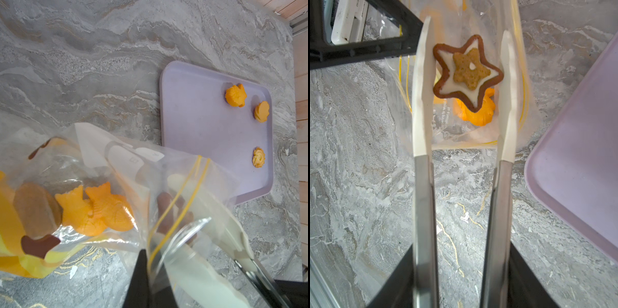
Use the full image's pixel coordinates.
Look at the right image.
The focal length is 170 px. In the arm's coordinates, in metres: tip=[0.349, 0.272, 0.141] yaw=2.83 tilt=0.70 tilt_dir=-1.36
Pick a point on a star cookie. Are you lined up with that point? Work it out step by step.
Star cookie: at (466, 72)
Spot straight below the gripper: (507, 210)
Error right in the picture ≈ -0.005 m
Error up in the picture ≈ 0.101 m
Picture right, in the arm's axes = (cos(yaw), sin(yaw)) = (cos(2.83), sin(2.83)) = (-0.952, 0.307)
Picture up, in the arm's axes = (-sin(yaw), cos(yaw)) = (-0.307, -0.952)
Move = error right × picture right + error up × picture up = -0.005 × (-0.952, 0.307) + 0.101 × (-0.307, -0.952) = (-0.026, -0.098) m
Goal = tip + move = (0.349, 0.272) + (-0.026, -0.098) = (0.323, 0.174) m
Length of the move = √((-0.026)² + (-0.098)²) = 0.101 m
Lined up (within 0.02 m)? 0.101 ≥ 0.02, so no
